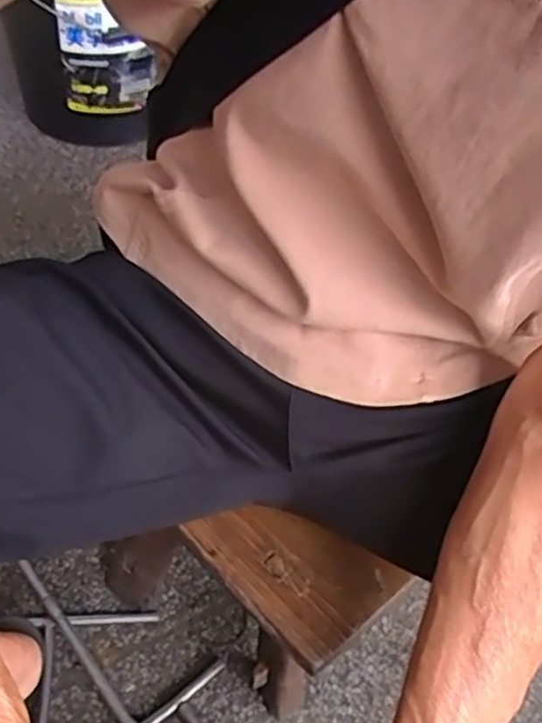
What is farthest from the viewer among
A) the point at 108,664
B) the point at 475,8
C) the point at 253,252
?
the point at 108,664

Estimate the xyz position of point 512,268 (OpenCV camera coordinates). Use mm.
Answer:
(89, -32, 271)

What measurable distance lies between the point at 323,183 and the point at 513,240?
94mm

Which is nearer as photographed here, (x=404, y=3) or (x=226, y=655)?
(x=404, y=3)

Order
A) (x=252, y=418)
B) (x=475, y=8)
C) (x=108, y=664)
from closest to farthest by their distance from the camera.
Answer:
1. (x=475, y=8)
2. (x=252, y=418)
3. (x=108, y=664)

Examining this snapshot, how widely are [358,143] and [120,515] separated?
22.7 cm

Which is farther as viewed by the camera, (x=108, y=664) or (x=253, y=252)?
(x=108, y=664)

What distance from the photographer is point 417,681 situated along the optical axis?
13.46 inches

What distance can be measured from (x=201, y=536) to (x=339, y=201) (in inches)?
9.94

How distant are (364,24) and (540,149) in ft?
0.247

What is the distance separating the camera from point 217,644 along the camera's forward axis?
0.597 m

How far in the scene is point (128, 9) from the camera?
0.997 feet

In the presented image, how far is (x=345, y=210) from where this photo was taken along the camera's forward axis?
0.327m

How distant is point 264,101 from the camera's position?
300 mm

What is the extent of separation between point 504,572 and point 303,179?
204 mm

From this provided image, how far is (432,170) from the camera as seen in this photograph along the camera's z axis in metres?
0.268

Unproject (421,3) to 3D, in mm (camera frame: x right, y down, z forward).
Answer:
(48, -115, 248)

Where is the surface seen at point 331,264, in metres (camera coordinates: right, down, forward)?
(0.027, -0.042, 0.330)

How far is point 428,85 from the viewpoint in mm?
255

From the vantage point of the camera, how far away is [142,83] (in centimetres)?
103.8

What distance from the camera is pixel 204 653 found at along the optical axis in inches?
23.24

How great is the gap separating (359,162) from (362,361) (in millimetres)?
97
